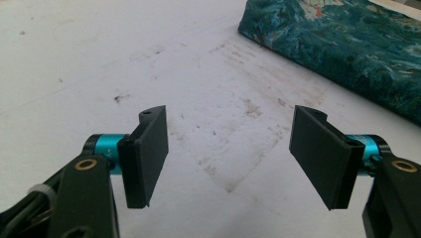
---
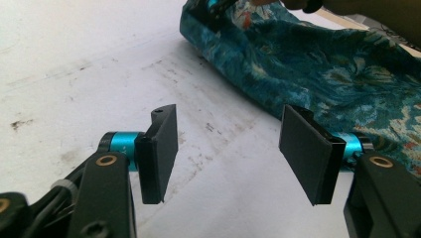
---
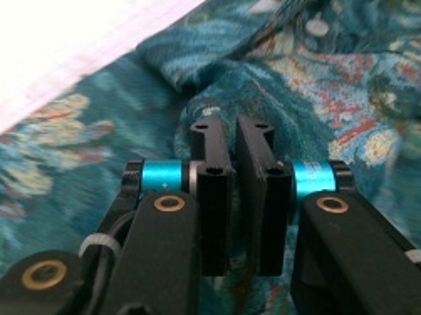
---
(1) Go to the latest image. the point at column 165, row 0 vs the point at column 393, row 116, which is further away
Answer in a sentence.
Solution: The point at column 165, row 0 is more distant.
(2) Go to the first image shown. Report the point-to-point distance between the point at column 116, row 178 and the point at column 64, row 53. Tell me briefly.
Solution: 0.171m
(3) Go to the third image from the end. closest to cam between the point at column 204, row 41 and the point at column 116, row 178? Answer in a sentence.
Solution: The closer one is the point at column 116, row 178.
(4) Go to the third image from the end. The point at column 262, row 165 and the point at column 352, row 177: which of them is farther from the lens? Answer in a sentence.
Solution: The point at column 262, row 165 is deeper.
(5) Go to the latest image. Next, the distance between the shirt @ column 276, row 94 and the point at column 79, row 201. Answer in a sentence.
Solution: My estimate is 0.100m.
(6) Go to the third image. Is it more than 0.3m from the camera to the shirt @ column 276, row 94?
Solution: no
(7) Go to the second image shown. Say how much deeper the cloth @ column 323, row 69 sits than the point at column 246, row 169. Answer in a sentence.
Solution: The cloth @ column 323, row 69 is farther by 0.071m.
